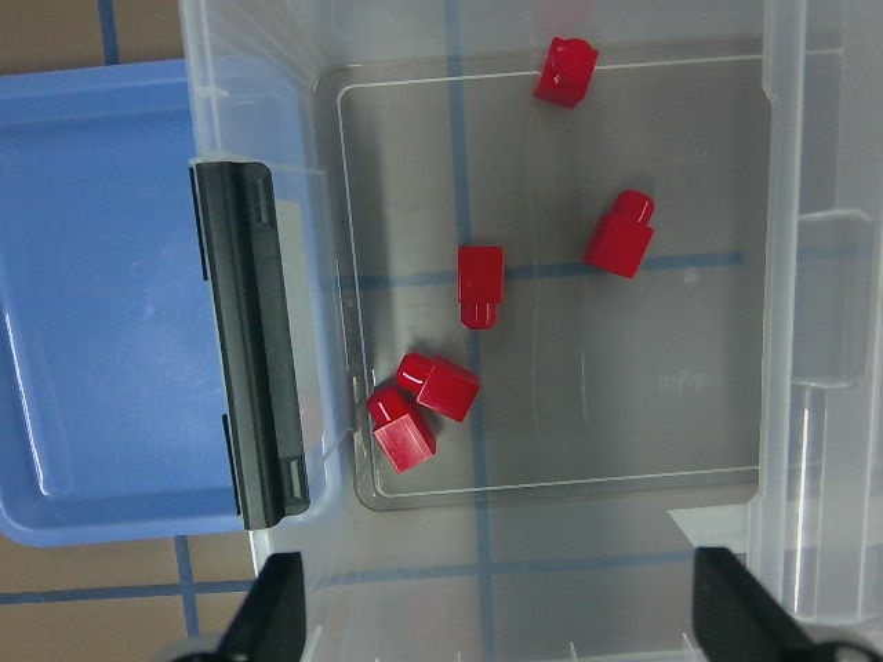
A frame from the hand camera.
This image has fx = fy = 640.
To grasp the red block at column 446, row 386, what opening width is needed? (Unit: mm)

That'd be about 33 mm.

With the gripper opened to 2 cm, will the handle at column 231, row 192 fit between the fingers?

Nope

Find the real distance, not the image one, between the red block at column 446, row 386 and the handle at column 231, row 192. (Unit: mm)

approx 206 mm

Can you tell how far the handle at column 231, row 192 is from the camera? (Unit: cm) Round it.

It's roughly 29 cm from the lens.

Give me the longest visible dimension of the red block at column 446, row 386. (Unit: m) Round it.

Probably 0.06 m.

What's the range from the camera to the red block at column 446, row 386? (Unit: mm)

Estimated at 440 mm.

